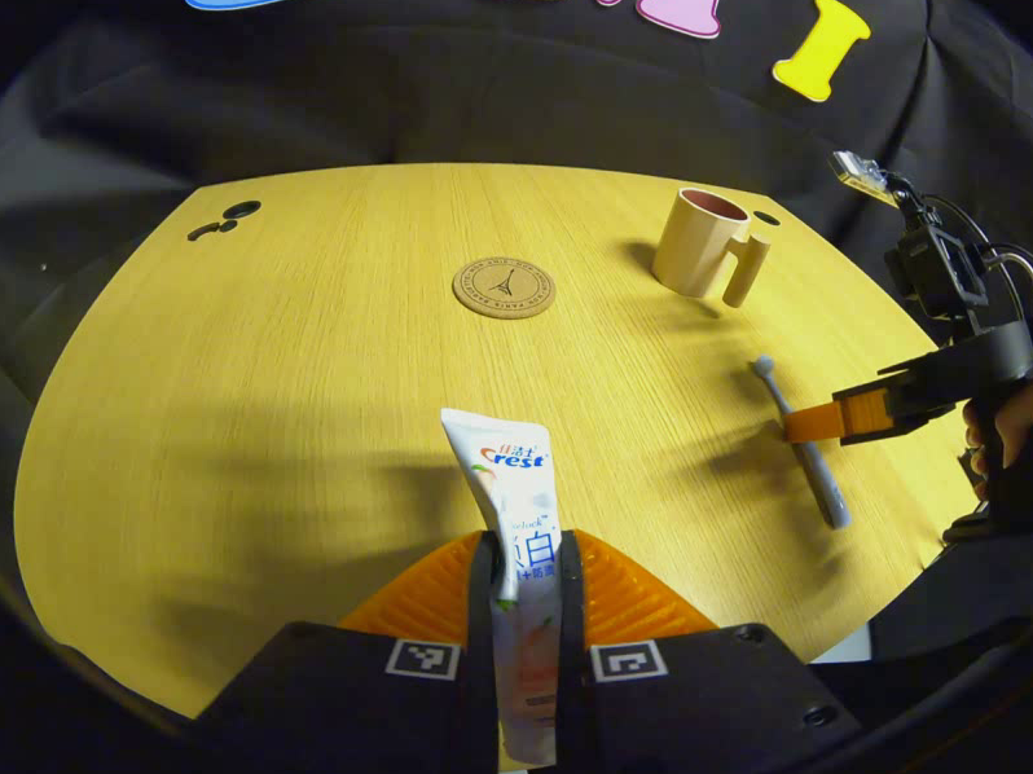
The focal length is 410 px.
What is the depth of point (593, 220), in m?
0.475
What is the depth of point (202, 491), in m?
0.185
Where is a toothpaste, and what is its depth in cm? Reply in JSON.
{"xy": [501, 447], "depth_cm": 14.2}
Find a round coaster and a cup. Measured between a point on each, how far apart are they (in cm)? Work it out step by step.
Round coaster: at (501, 285), depth ≈ 35.8 cm
Cup: at (708, 224), depth ≈ 33.3 cm
Difference in the image plane ≈ 19.7 cm
Depth difference = 35.8 − 33.3 = 2.5 cm
Straight-line distance = √(difference in the image plane² + depth difference²) = √(19.7² + 2.5²) = 19.9 cm
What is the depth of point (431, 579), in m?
0.101
